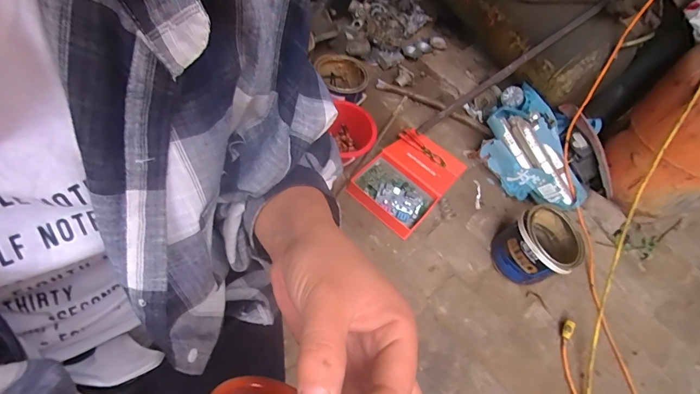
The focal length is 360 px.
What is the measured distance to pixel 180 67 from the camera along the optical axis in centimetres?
17.0

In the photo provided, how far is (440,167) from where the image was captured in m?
1.089

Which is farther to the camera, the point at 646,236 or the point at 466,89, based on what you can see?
the point at 466,89

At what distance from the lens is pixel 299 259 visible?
20.2cm

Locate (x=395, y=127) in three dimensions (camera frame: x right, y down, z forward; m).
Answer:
(0.144, -0.221, 1.151)

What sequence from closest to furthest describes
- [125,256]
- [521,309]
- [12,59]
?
[12,59], [125,256], [521,309]

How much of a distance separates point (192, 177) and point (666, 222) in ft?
4.464

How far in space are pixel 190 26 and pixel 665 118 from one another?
3.753 feet

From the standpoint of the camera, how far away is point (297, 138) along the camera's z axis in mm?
288

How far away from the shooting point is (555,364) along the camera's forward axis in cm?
83.6

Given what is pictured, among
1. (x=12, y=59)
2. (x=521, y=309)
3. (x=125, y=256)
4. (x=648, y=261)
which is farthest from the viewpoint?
(x=648, y=261)

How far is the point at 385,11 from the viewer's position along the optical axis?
4.501 ft

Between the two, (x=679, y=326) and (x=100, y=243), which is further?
(x=679, y=326)

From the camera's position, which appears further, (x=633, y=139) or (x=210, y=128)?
(x=633, y=139)

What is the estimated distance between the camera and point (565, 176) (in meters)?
1.036

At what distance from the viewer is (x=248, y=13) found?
0.711 feet

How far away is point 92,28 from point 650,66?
164.3 cm

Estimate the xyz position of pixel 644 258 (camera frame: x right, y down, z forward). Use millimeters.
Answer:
(845, 175, 1042)

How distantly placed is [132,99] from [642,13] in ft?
4.140

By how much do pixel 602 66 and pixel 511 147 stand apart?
12.58 inches

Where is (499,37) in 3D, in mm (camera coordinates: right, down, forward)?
(487, -520, 1184)

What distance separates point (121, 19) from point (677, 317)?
1.293 meters

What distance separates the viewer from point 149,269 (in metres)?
0.224
